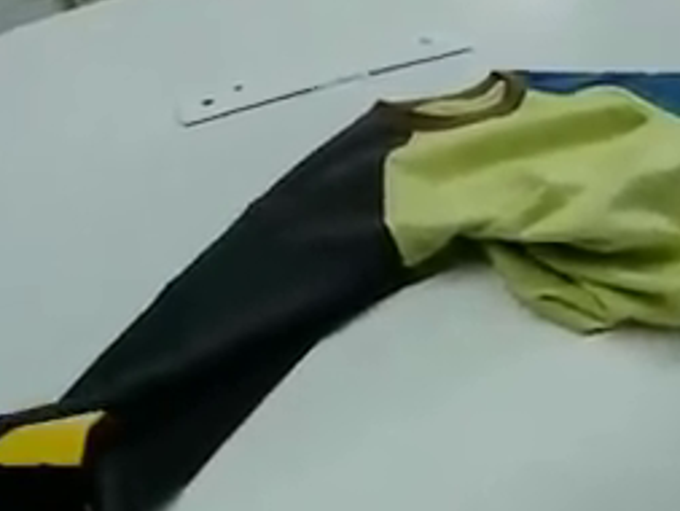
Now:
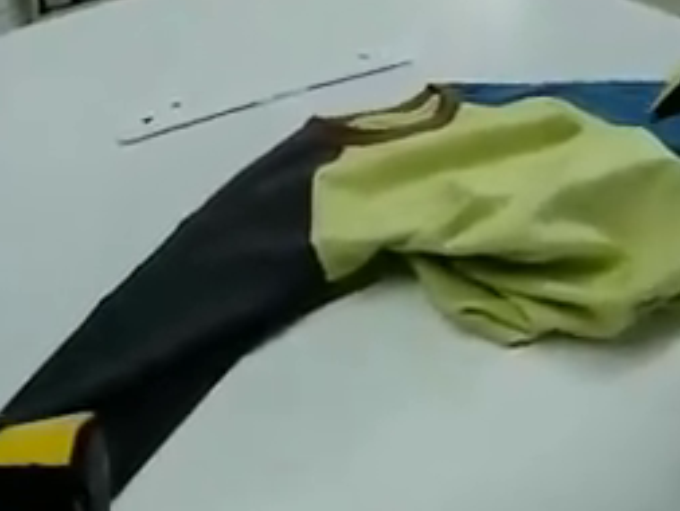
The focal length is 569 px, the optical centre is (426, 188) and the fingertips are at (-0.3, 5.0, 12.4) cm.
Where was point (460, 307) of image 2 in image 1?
[537, 295]
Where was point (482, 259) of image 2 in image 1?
[557, 247]
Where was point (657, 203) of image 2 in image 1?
out of view
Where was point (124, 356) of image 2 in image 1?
[187, 344]
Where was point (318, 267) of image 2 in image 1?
[395, 252]
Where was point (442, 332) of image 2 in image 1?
[518, 318]
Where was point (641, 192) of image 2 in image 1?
out of view
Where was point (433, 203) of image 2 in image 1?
[506, 190]
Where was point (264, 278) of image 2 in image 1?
[333, 265]
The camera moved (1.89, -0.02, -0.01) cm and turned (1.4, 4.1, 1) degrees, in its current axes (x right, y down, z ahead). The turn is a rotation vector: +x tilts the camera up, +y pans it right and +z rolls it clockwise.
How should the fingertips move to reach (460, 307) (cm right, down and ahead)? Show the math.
Match in image 1: (537, 295)
Lens distortion: small
Without the rotation = (537, 295) rotated by (-1.4, -4.1, -1) degrees = (498, 307)
Parallax in x = 498 - 460 = 38 px
Pixels from centre = 498 - 426 = 72 px
Depth = (focal length * move right - pixels from centre * move ahead) / parallax = (569 * 1.89 - 72 * (-0.01)) / 38 = (1075.41 - (-0.72)) / 38 = 1076.13 / 38 = 28.3 cm
Right of the camera ≈ 1.8 cm
Down from the camera ≈ 6.1 cm
From the fingertips = (right, down, depth) - fingertips = (1.8, 6.1, 28.3) - (-0.3, 5.0, 12.4) = (2.1, 1.1, 15.9) cm
Would the fingertips close on that exact spot? no
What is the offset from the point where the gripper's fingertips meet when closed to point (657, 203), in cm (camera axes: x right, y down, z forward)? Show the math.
Match in image 1: out of view, so can't triangulate
Depth by eye ≈ 29.9 cm
Right of the camera ≈ 12.9 cm
Down from the camera ≈ 0.8 cm
From the fingertips = (right, down, depth) - fingertips = (12.9, 0.8, 29.9) - (-0.3, 5.0, 12.4) = (13.2, -4.2, 17.5) cm
Would the fingertips close on that exact spot? no
